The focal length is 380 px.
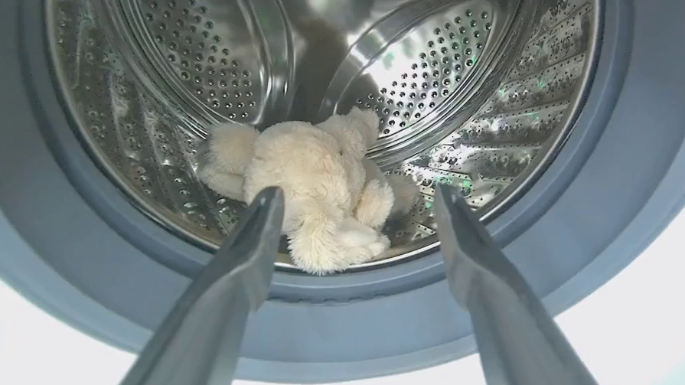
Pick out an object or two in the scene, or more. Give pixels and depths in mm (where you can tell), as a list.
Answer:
- washing machine (680, 307): 232 mm
- perforated steel drum (206, 47)
- plush laundry (313, 175)

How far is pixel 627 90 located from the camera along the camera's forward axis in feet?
0.625

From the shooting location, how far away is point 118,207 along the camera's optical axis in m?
0.242

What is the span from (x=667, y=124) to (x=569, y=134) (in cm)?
7.1

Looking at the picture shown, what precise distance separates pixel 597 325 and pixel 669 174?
13.5 centimetres

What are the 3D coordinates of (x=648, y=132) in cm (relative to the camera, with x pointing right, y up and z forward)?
(16.0, 3.2, 18.1)

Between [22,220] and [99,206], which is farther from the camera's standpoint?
[99,206]

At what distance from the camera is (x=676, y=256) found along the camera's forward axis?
0.213 meters

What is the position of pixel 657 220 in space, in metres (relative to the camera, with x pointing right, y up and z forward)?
(0.175, -0.016, 0.191)

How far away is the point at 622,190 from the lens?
0.654ft

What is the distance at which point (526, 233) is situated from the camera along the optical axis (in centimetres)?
25.9

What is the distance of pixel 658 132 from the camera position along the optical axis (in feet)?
0.573

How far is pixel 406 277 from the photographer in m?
0.305

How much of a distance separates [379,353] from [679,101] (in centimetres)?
23.1

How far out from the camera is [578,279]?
22.2 centimetres

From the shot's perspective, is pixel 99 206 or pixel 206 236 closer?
pixel 99 206

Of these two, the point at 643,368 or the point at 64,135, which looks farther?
the point at 643,368

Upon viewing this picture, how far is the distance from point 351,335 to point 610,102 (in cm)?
22.6
